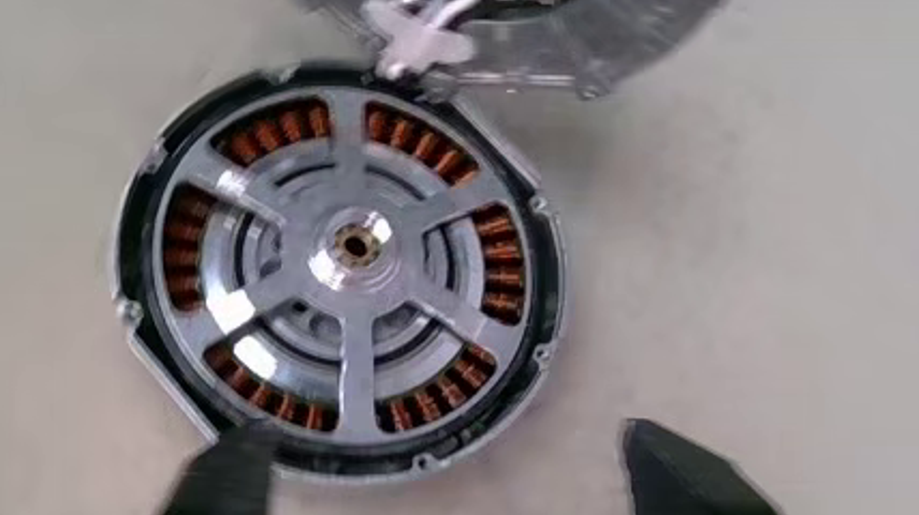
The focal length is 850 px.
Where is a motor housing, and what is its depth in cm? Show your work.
Position in the image: (503, 265)
Edges: (140, 168), (543, 375)
Span in the image = sqrt((543 - 140)**2 + (375 - 168)**2) = 453 px
Physical span ~ 9.2 cm
Distance = focal length * physical span / span in the image = 850 * 9.2 / 453 = 17.3 cm
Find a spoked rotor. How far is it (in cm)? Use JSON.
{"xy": [355, 252], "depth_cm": 17.4}
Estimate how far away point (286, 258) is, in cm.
17.0
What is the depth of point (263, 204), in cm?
17.1
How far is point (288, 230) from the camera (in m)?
0.171
